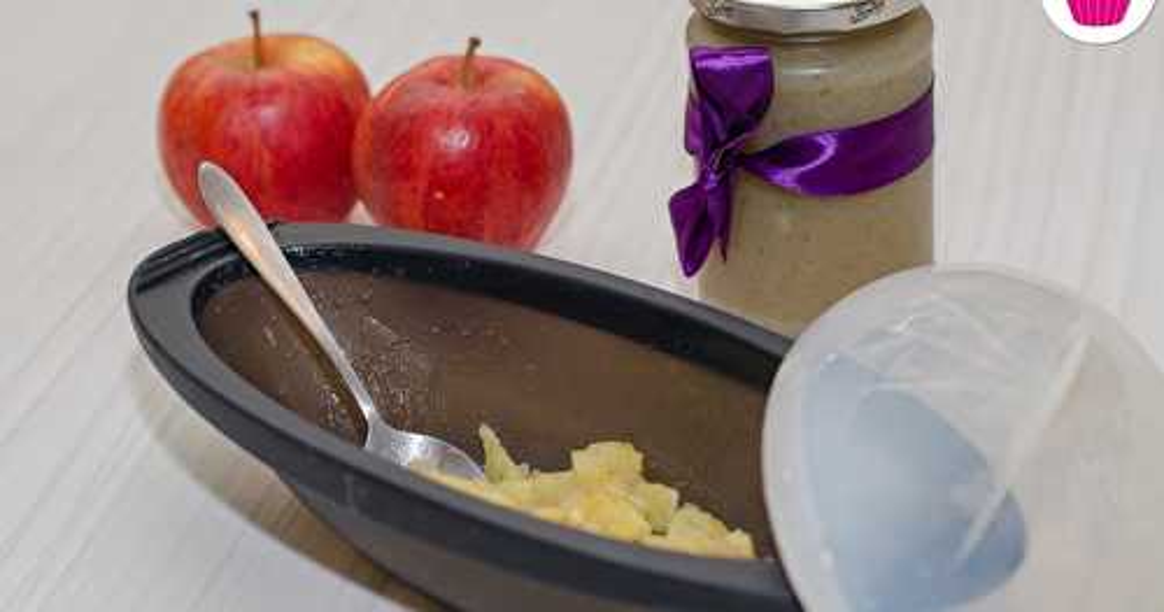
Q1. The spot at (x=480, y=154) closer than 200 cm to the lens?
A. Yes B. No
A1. A

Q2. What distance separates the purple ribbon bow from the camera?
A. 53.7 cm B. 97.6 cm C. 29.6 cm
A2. B

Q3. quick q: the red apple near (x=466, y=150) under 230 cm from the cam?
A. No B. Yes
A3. B

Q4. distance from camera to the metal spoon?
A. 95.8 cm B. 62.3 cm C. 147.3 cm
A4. A

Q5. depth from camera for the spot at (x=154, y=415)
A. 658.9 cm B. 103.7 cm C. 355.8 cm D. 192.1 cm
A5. B

